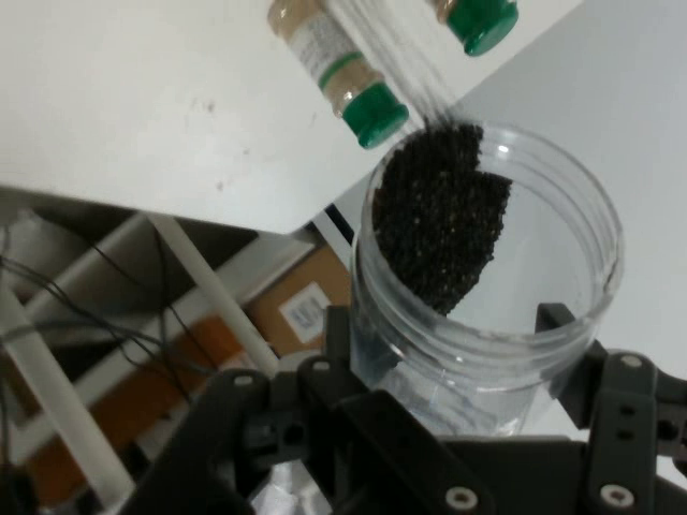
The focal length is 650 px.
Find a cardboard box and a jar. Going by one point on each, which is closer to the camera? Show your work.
Cardboard box: at (287, 313), depth ≈ 135.6 cm
Jar: at (356, 90), depth ≈ 38.1 cm
Compare the depths: 38.1 < 135.6
Closer: jar
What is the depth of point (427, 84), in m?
0.686
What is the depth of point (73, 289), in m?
1.306
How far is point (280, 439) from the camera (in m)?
0.136
